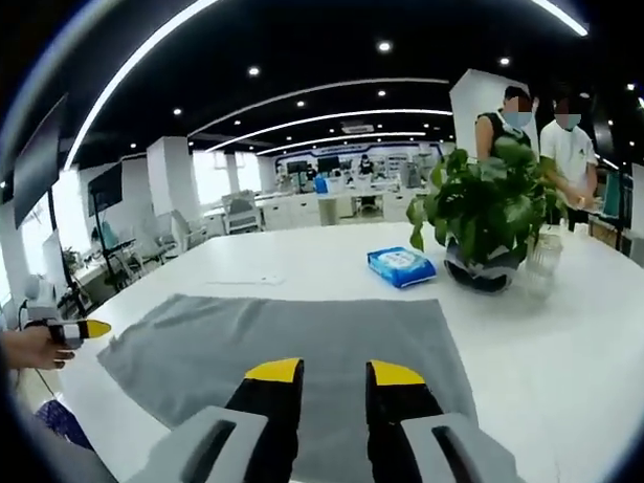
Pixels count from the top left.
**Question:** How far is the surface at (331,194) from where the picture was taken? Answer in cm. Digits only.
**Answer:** 320

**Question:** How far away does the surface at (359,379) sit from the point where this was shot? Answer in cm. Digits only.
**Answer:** 24

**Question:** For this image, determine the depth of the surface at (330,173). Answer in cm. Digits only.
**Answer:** 559

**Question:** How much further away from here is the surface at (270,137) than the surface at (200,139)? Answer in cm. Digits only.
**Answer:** 138

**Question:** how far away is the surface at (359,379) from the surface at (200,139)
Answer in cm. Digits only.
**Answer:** 573

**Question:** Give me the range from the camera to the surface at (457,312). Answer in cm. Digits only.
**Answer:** 33

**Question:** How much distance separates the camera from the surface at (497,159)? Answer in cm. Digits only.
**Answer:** 31

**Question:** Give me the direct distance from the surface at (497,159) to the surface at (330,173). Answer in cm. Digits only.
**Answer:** 553

